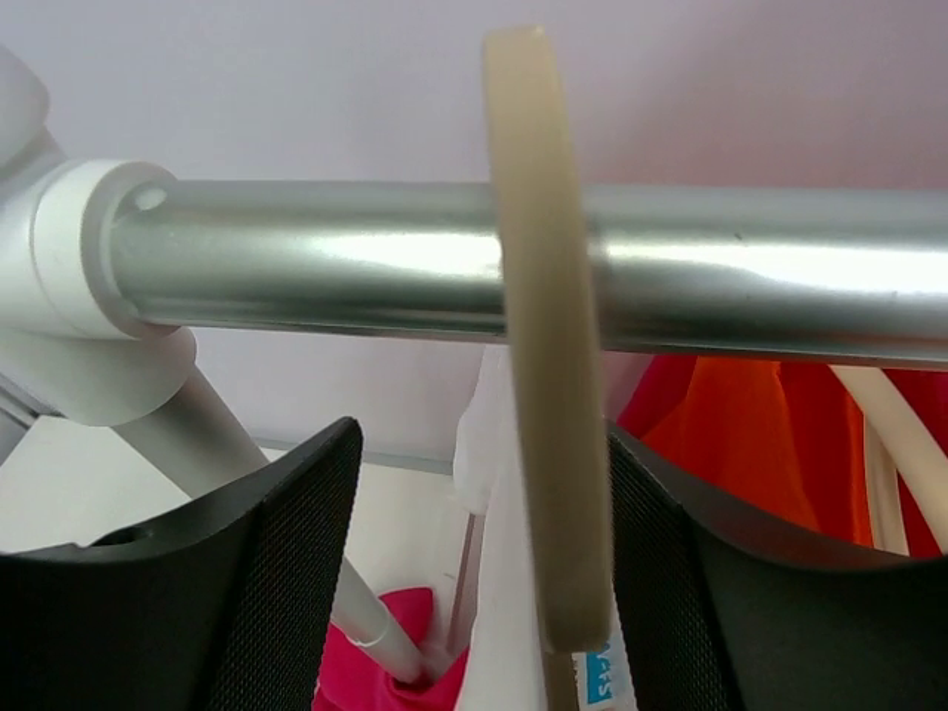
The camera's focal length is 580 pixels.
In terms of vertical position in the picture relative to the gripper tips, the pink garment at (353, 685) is further down.
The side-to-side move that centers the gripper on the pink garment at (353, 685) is 10 cm left.
